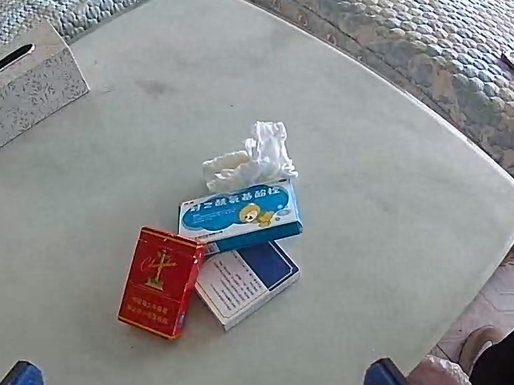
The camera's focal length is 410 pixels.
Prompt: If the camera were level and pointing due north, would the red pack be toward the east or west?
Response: west

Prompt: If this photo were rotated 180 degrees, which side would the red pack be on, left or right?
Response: right

